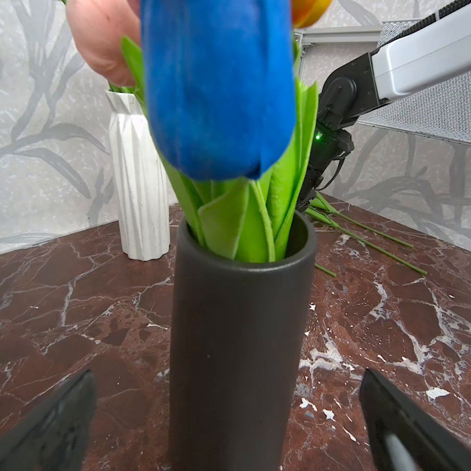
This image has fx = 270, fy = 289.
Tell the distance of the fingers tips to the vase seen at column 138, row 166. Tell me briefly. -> Around 0.343 meters, I'd say.
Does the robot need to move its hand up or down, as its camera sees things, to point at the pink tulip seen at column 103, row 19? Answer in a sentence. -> Shift up, then it points at the pink tulip seen at column 103, row 19.
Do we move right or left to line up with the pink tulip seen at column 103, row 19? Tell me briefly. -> Left, as far as I can tell.
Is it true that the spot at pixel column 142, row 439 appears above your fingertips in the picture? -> No.
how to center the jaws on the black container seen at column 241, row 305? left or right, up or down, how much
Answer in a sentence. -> Jog 0.006 meters to the right and 0.014 meters up.
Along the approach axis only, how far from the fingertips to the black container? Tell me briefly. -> 0.024 meters more.
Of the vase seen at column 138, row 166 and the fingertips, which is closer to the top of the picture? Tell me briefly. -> The vase seen at column 138, row 166 is closer to the top edge than the fingertips.
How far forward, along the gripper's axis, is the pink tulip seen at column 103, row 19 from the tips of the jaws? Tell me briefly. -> Around 0.076 meters forward.
